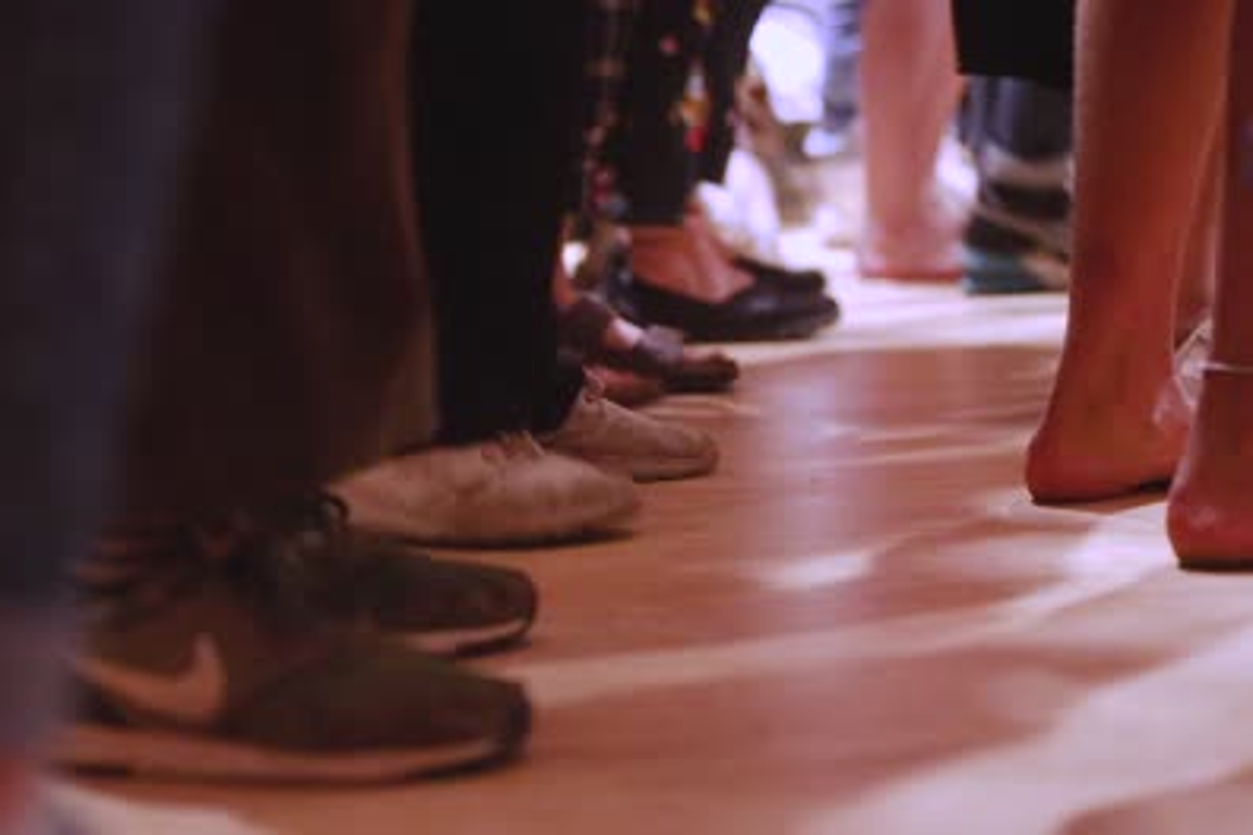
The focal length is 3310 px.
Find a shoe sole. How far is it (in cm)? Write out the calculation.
Position in the image: (264, 760)
Edge pixels: (61, 754), (514, 757)
Size in the image = sqrt((514 - 61)^2 + (757 - 754)^2) = 453 px
True size ≈ 23.2 cm
Depth = focal length * true size / size in the image = 3310 * 23.2 / 453 = 169.5 cm
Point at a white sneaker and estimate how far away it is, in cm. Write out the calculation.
Position in the image: (488, 494)
Edge pixels: (330, 488), (634, 494)
Size in the image = sqrt((634 - 330)^2 + (494 - 488)^2) = 304 px
True size ≈ 21.4 cm
Depth = focal length * true size / size in the image = 3310 * 21.4 / 304 = 233.0 cm
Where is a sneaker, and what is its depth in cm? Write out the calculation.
Position in the image: (261, 684)
Edge pixels: (83, 646), (526, 735)
Size in the image = sqrt((526 - 83)^2 + (735 - 646)^2) = 452 px
True size ≈ 23.3 cm
Depth = focal length * true size / size in the image = 3310 * 23.3 / 452 = 170.6 cm
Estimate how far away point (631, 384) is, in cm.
322.2
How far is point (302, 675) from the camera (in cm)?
170.3
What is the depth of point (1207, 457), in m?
2.12
